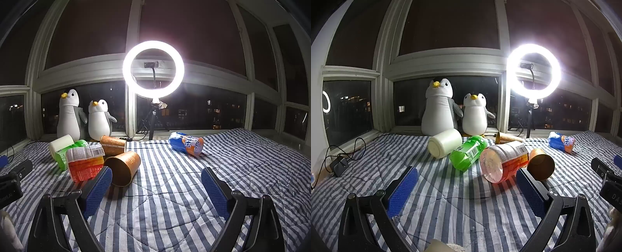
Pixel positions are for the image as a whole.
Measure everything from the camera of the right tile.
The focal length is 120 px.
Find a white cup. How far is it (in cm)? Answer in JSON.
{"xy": [445, 143], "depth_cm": 34.7}
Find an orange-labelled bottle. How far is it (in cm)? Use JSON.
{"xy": [503, 164], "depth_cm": 21.8}
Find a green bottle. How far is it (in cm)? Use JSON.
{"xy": [468, 153], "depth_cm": 28.7}
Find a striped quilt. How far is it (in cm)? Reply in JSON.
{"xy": [459, 203], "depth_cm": 19.4}
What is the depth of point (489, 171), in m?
0.254
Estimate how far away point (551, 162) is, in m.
0.229
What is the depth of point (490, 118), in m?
0.667
